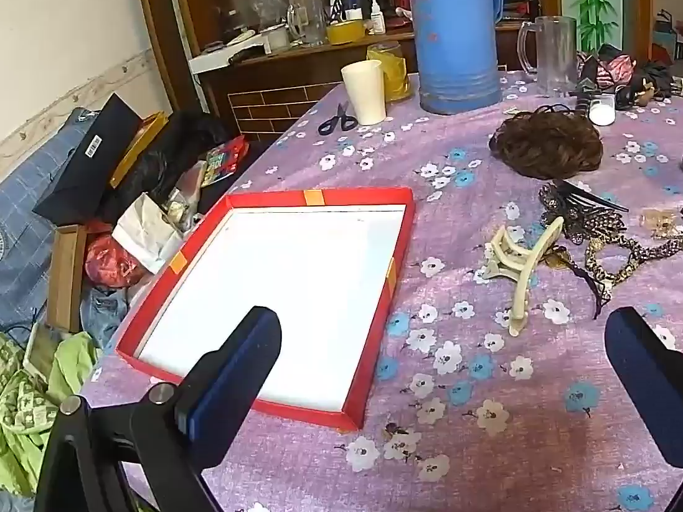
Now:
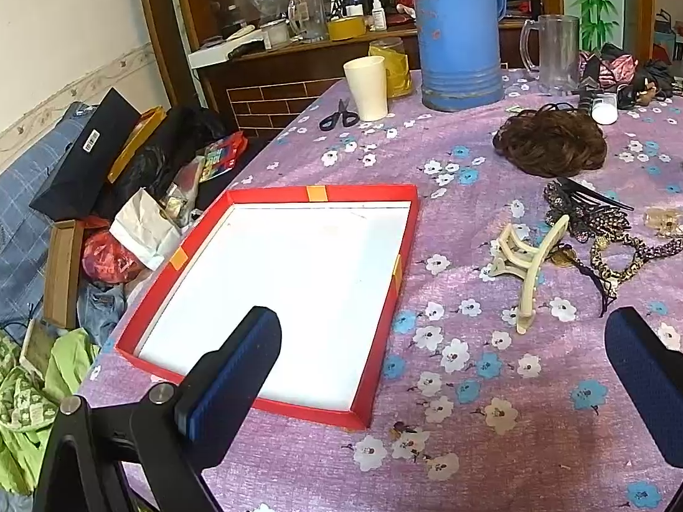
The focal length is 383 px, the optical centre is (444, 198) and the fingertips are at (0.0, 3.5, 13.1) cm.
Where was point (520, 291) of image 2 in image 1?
[513, 294]
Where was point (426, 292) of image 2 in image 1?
[420, 294]
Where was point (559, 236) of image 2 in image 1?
[553, 238]
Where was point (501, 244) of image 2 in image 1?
[494, 247]
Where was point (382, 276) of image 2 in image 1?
[376, 279]
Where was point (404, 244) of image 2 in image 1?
[398, 246]
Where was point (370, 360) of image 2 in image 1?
[363, 362]
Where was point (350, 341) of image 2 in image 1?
[344, 343]
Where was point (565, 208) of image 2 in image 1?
[560, 209]
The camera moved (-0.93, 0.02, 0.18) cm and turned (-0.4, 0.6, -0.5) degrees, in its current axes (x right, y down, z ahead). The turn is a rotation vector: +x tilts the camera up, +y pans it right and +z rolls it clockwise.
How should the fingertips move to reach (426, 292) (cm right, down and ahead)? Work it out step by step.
Same point in image 1: (420, 294)
Lens distortion: small
Corrected for the turn = (420, 294) rotated by (0.4, -0.6, 0.5) degrees = (415, 291)
Parallax in x = 415 - 426 = -11 px
Pixels from centre = 415 - 444 = -29 px
Depth = (focal length * move right - pixels from centre * move ahead) / parallax = (383 * (-0.93) - (-29) * 0.18) / (-11) = (-356.19 - (-5.22)) / (-11) = -350.97 / (-11) = 31.9 cm
Right of the camera ~ -1.6 cm
Down from the camera ~ 8.0 cm
Offset = (right, down, depth) - fingertips = (-1.6, 8.0, 31.9) - (0.0, 3.5, 13.1) = (-1.6, 4.5, 18.8) cm
Between the fingers? no
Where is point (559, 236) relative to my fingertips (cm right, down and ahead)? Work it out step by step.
Same point in image 1: (553, 238)
Lens distortion: small
Corrected for the turn = (553, 238) rotated by (0.4, -0.6, 0.5) degrees = (548, 236)
Parallax in x = 548 - 559 = -11 px
Pixels from centre = 548 - 444 = 104 px
Depth = (focal length * move right - pixels from centre * move ahead) / parallax = (383 * (-0.93) - 104 * 0.18) / (-11) = (-356.19 - 18.72) / (-11) = -374.91 / (-11) = 34.1 cm
Right of the camera ~ 10.6 cm
Down from the camera ~ 3.5 cm
Offset = (right, down, depth) - fingertips = (10.6, 3.5, 34.1) - (0.0, 3.5, 13.1) = (10.6, 0.0, 21.0) cm
Between the fingers? no
